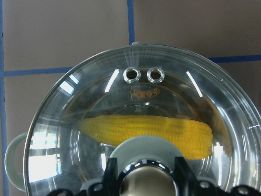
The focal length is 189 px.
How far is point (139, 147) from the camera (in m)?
0.151
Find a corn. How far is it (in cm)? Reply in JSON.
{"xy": [155, 129], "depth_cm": 23.5}
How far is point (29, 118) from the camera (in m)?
0.341
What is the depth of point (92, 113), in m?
0.253
